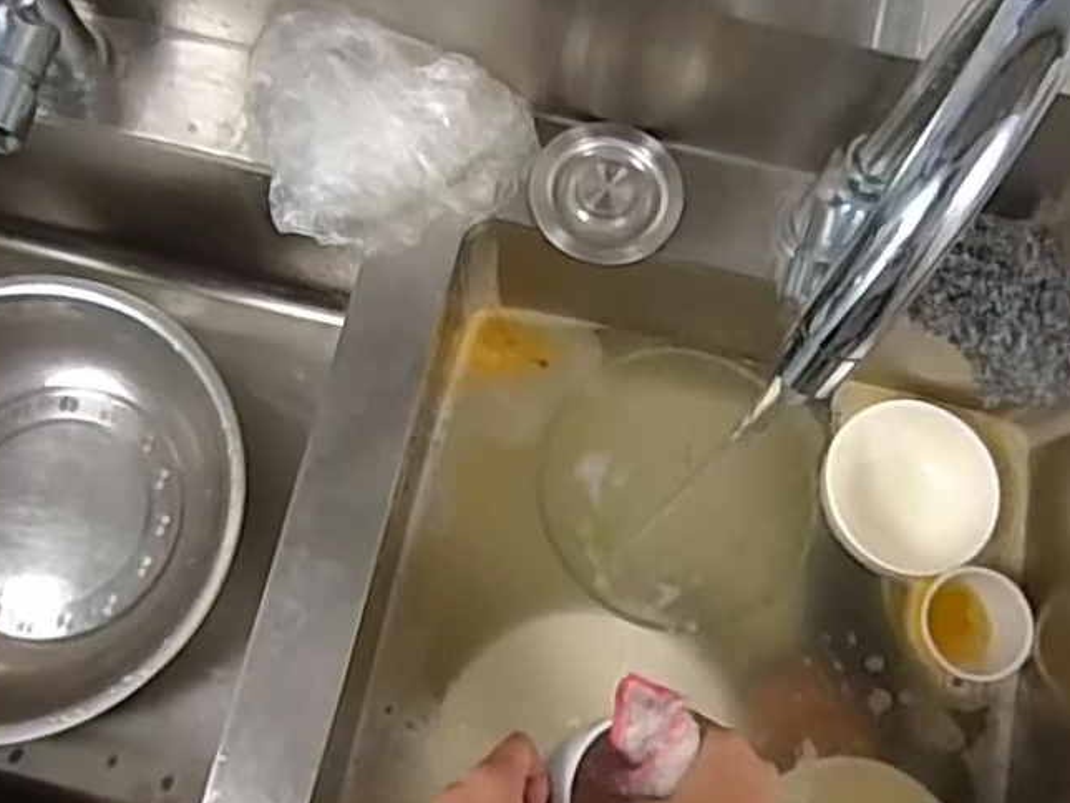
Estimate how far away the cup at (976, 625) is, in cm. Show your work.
Edge pixels: (976, 566), (976, 685)
Actual size ≈ 7.8 cm
Size in pixels = 685 - 566 = 119 px
Focal length ≈ 1050 px
Distance from the camera = focal length × actual size / size in pixels = 1050 × 7.8 / 119 = 68.8 cm
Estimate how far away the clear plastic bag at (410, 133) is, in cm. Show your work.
Edge pixels: (247, 133), (535, 133)
Actual size ≈ 15.5 cm
Size in pixels = 535 - 247 = 288 px
Distance from the camera = focal length × actual size / size in pixels = 1050 × 15.5 / 288 = 56.5 cm
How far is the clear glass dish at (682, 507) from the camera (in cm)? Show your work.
Edge pixels: (682, 347), (682, 632)
Actual size ≈ 19.4 cm
Size in pixels = 632 - 347 = 285 px
Distance from the camera = focal length × actual size / size in pixels = 1050 × 19.4 / 285 = 71.5 cm
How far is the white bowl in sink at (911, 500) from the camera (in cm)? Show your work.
Edge pixels: (911, 397), (911, 581)
Actual size ≈ 12.4 cm
Size in pixels = 581 - 397 = 184 px
Distance from the camera = focal length × actual size / size in pixels = 1050 × 12.4 / 184 = 70.8 cm
